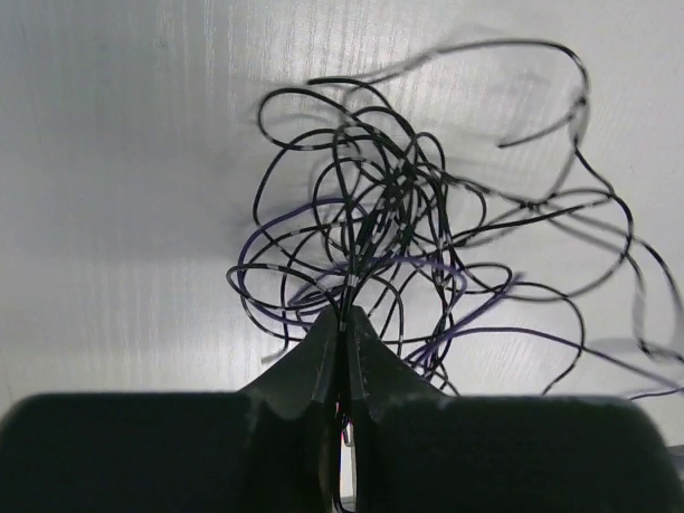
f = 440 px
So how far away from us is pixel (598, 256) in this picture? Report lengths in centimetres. Depth: 21.6 centimetres.
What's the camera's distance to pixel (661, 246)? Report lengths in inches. Estimated at 8.8 inches.
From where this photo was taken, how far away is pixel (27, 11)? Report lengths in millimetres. Around 117 millimetres.
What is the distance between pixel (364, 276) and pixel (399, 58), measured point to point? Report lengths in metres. I'd say 0.081 metres.
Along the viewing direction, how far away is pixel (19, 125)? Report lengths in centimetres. Looks like 12.8 centimetres.
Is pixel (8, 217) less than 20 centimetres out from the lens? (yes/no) yes
